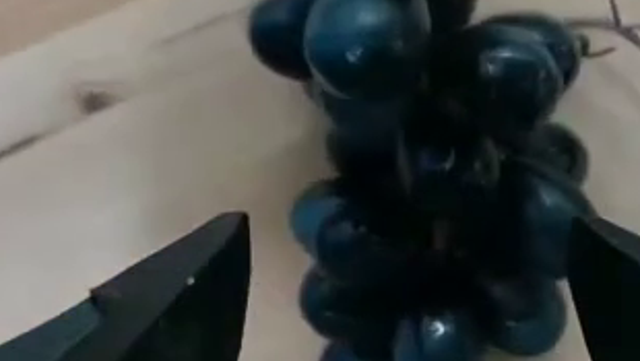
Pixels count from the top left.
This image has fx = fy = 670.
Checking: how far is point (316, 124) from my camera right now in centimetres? 15.2
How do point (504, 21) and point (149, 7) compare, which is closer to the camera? point (504, 21)
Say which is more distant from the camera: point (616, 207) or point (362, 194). point (616, 207)
